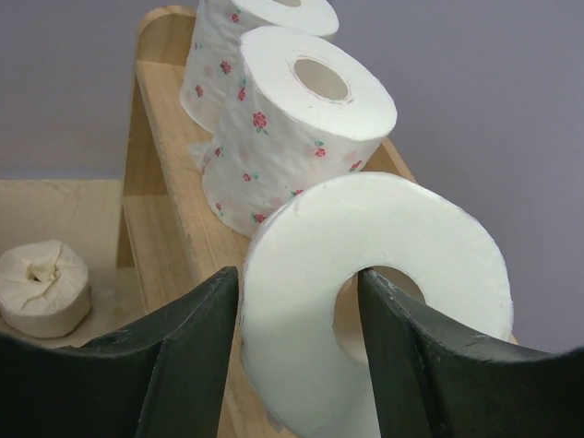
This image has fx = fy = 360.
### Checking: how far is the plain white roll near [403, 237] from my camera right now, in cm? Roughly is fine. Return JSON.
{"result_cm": 13}

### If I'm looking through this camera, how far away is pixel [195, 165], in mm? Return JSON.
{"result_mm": 289}

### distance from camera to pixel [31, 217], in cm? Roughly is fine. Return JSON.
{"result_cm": 65}

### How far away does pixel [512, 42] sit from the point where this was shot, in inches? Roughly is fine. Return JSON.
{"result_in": 14}

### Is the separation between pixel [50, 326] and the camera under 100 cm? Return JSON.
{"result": true}

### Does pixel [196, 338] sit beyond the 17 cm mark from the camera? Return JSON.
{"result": false}

